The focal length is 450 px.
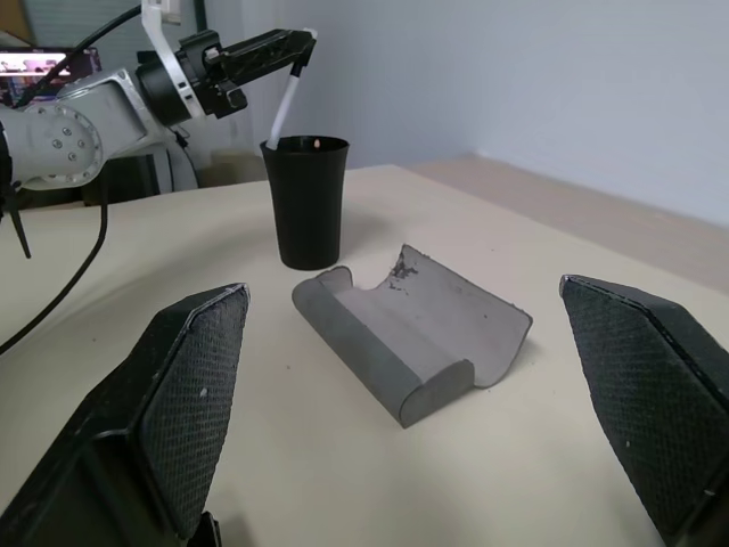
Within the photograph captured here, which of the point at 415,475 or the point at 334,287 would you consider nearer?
the point at 415,475

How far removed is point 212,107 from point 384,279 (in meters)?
0.206

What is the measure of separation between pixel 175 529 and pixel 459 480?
0.199 meters

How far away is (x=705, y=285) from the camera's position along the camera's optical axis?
1.388 feet

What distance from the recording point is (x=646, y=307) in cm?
7.5

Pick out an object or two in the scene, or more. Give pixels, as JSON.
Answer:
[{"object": "cup", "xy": [305, 204]}, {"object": "marker", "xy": [287, 101]}]

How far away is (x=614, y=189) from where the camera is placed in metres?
0.671

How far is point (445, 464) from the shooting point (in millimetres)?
244

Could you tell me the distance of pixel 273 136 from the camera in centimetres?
41.8

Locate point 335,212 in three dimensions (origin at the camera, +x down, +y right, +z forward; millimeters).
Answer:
(-58, -24, 439)

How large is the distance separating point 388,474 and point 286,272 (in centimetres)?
24.7

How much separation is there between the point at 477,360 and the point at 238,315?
251 mm

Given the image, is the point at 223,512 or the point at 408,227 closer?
the point at 223,512

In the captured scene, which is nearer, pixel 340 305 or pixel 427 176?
pixel 340 305

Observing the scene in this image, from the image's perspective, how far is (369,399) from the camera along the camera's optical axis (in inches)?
11.40

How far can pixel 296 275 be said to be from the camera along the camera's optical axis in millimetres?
438

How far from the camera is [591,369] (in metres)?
0.089

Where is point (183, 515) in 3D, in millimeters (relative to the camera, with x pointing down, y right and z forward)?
(37, -27, 67)
